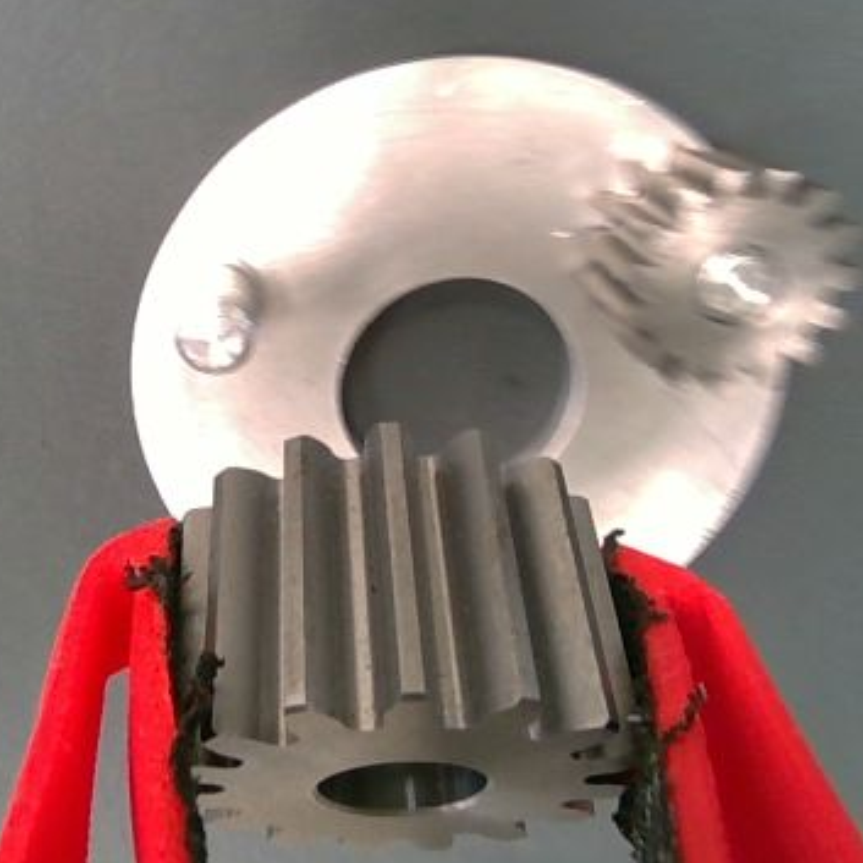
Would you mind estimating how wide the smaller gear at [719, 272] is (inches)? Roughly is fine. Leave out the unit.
2

